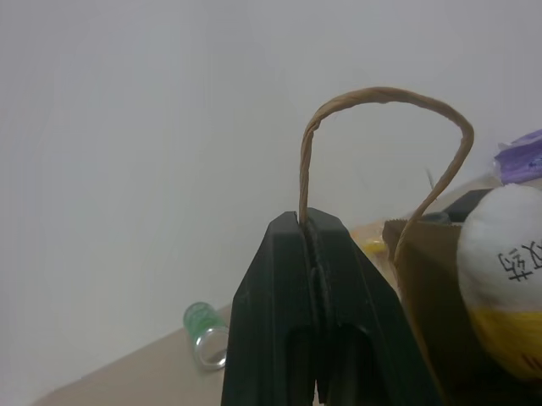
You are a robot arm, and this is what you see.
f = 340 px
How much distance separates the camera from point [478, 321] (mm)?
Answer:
The depth is 161 mm.
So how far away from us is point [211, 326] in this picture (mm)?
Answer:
It's 445 mm away.
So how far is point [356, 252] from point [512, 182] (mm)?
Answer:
I get 640 mm.
